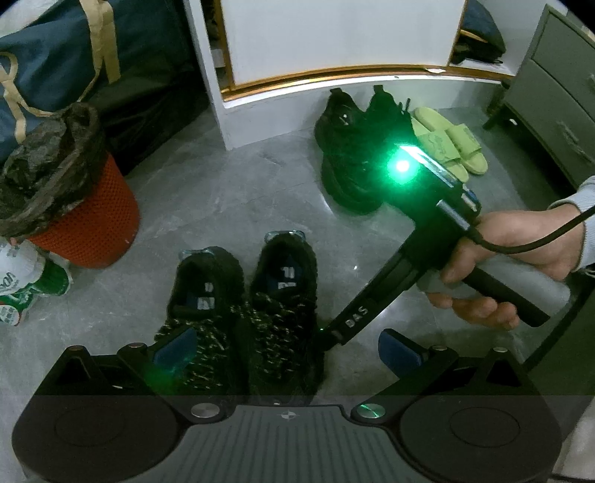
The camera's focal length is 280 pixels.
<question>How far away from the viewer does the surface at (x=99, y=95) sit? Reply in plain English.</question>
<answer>0.366 m from the camera.</answer>
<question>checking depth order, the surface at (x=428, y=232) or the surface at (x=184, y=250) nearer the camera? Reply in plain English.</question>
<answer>Pretty sure it's the surface at (x=428, y=232).</answer>
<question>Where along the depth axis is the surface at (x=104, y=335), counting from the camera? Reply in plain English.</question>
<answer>Roughly 0.414 m from the viewpoint.</answer>
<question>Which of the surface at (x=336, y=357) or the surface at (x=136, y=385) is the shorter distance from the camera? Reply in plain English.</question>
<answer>The surface at (x=136, y=385) is closer to the camera.</answer>
